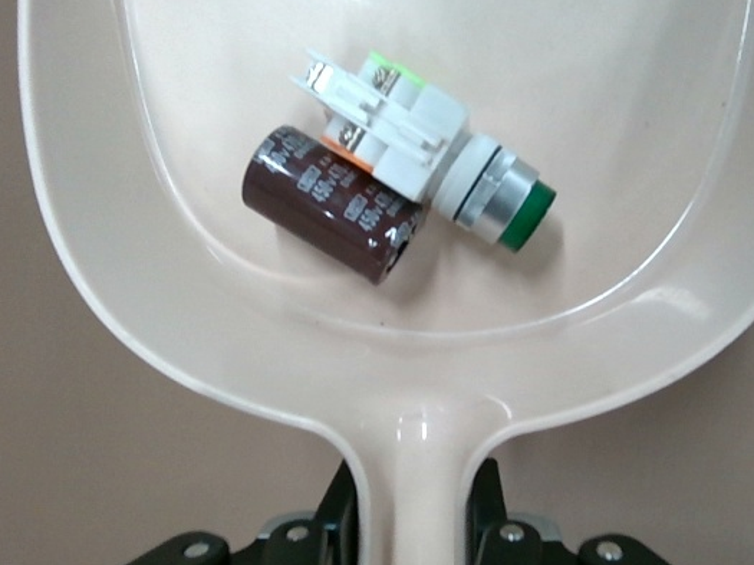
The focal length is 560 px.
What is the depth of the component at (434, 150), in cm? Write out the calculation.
Actual size: about 9.7 cm
Endpoints: (309, 67), (538, 220)
Size in the image = sqrt((538 - 309)^2 + (220 - 67)^2) = 275 px
Distance from the camera = focal length * actual size / size in the image = 560 * 9.7 / 275 = 19.8 cm
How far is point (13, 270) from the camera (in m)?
0.307
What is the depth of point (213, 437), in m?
0.295
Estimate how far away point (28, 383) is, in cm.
31.1
